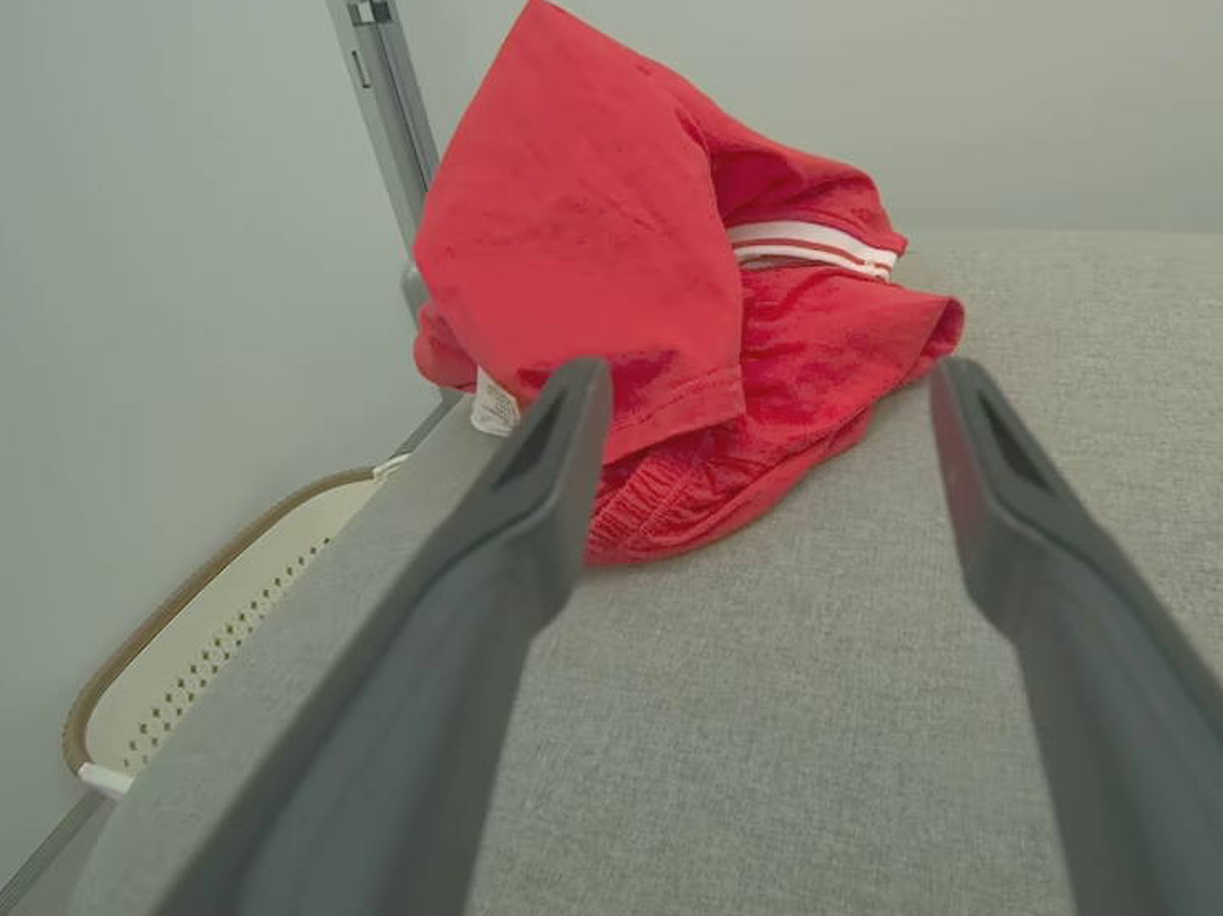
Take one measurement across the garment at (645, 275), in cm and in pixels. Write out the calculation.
Physical size: about 21.2 cm
Edge pixels: (481, 87), (813, 466)
Size in the image = sqrt((813 - 481)^2 + (466 - 87)^2) = 504 px
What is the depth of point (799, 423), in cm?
31.6
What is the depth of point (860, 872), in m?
0.206
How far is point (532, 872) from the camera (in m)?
0.216
